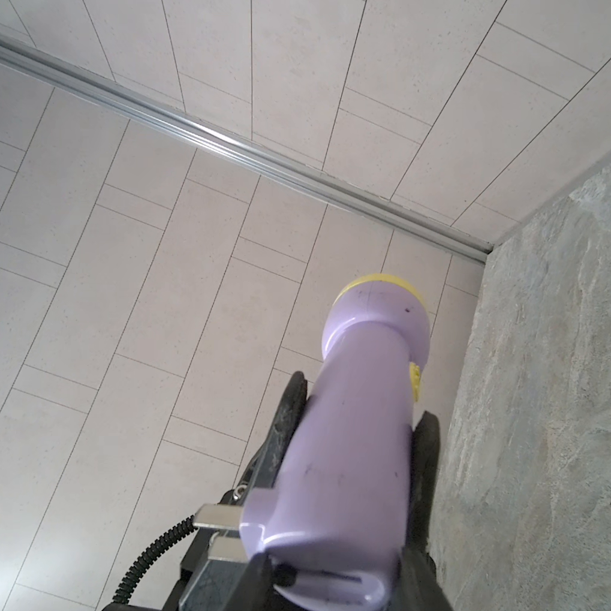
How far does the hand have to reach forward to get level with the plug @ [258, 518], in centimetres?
1.2 centimetres.
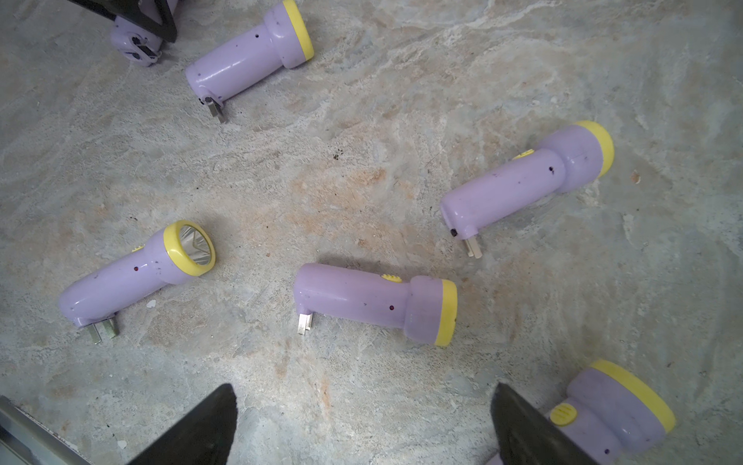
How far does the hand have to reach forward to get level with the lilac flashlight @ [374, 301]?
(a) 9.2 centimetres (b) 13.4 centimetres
a
